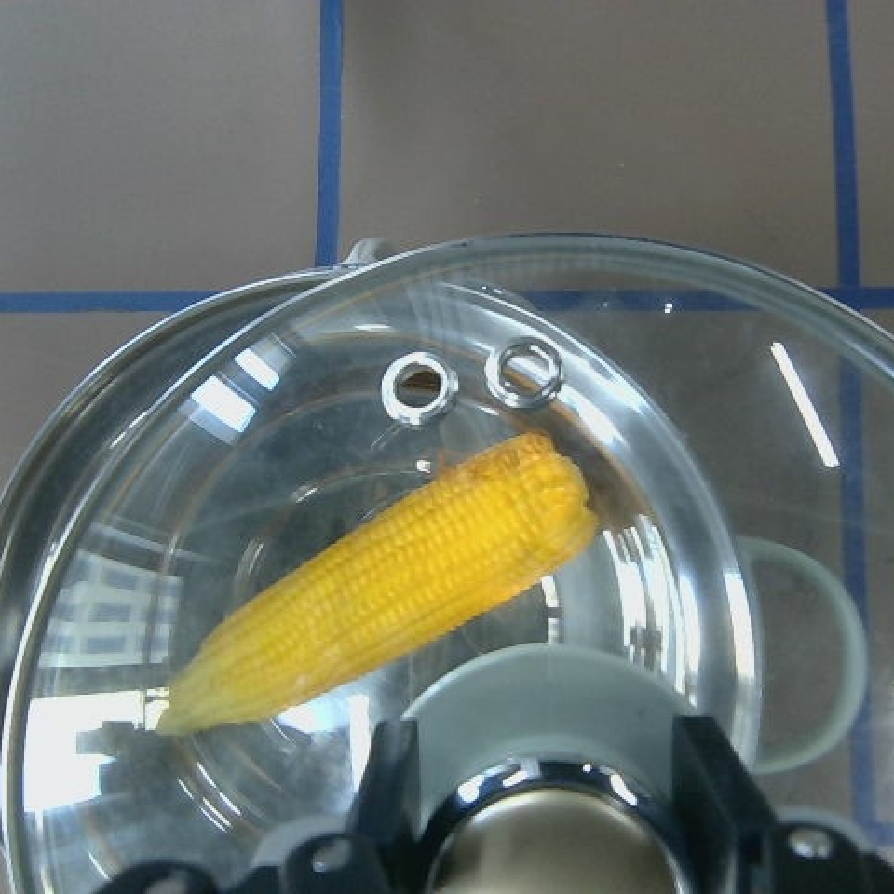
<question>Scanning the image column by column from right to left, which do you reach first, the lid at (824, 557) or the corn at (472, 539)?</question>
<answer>the lid</answer>
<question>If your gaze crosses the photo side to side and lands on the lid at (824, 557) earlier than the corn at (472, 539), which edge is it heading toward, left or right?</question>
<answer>left</answer>
